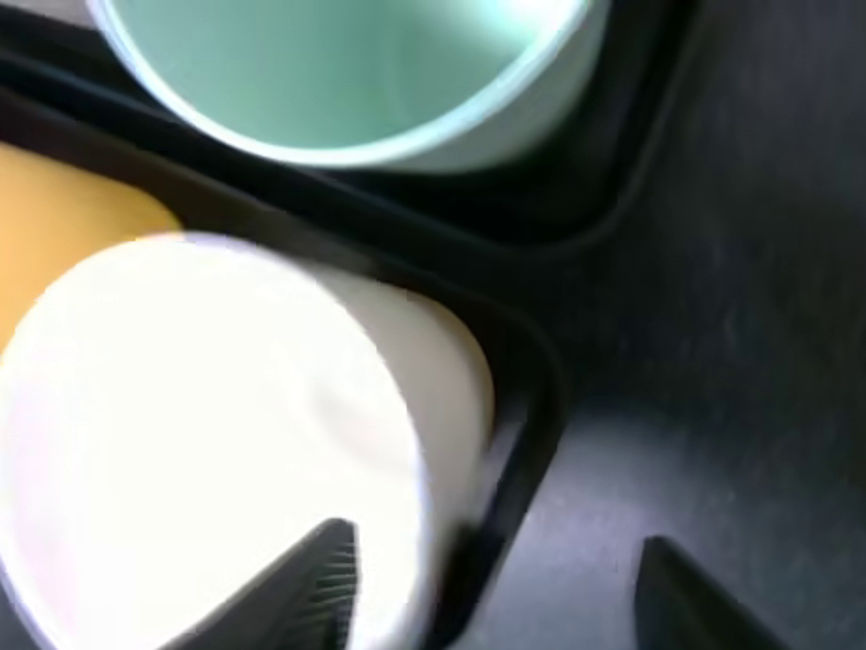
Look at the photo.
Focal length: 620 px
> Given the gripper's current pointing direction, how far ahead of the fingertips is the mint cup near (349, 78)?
9.0 cm
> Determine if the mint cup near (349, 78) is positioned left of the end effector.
yes
